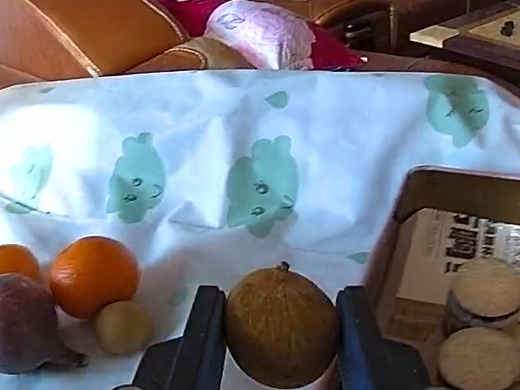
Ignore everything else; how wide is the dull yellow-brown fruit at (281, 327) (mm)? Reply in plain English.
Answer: Measured across, the dull yellow-brown fruit at (281, 327) comes to 26mm.
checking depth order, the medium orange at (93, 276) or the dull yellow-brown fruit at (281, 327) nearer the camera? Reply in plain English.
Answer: Checking the medium orange at (93, 276) against the dull yellow-brown fruit at (281, 327), the one with less depth is the dull yellow-brown fruit.
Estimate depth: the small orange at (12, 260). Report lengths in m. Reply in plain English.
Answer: The small orange at (12, 260) sits 0.254m from the camera.
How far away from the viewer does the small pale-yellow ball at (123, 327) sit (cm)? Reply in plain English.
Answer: The small pale-yellow ball at (123, 327) has a depth from the camera of 22.1cm.
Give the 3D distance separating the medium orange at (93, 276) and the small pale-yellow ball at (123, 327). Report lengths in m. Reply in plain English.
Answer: distance from the medium orange at (93, 276) to the small pale-yellow ball at (123, 327) is roughly 0.029m
